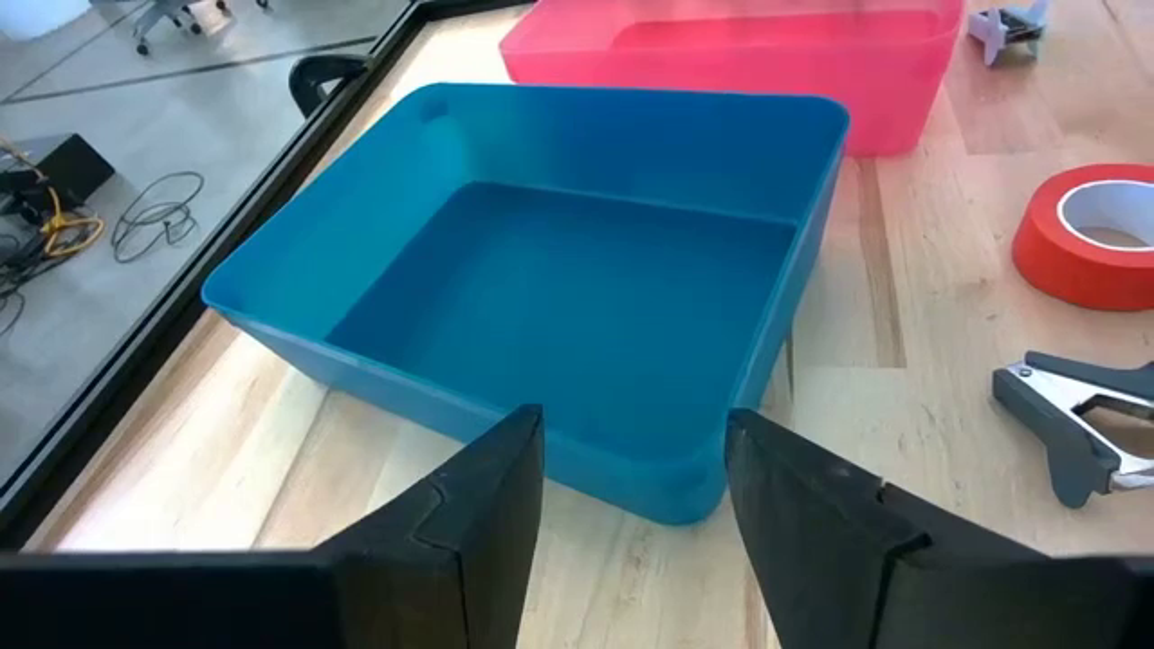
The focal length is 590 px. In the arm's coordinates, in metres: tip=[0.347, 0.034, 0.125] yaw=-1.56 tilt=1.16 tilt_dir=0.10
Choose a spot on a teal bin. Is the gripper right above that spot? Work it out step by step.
Teal bin: pixel (543, 307)
Where the gripper would land: (693, 642)
Gap right in the image ≈ -0.053 m
Gap up in the image ≈ 0.161 m
Image right, in the arm's axes = (cos(yaw), sin(yaw)) = (cos(-1.56), sin(-1.56)) = (0.011, -1.000)
Image up, in the arm's axes = (-sin(yaw), cos(yaw)) = (1.000, 0.011)
Move = gap right × image right + gap up × image up = -0.053 × (0.011, -1.000) + 0.161 × (1.000, 0.011) = (0.160, 0.055) m
Goal = tip + move = (0.347, 0.034) + (0.160, 0.055) = (0.507, 0.089) m
Length of the move = √(0.160² + 0.055²) = 0.169 m
Lined up (within 0.02 m)? 0.169 ≥ 0.02, so no
